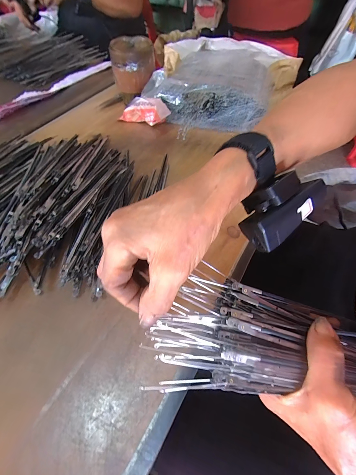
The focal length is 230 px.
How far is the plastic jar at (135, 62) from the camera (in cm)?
47.7
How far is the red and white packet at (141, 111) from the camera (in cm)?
46.4
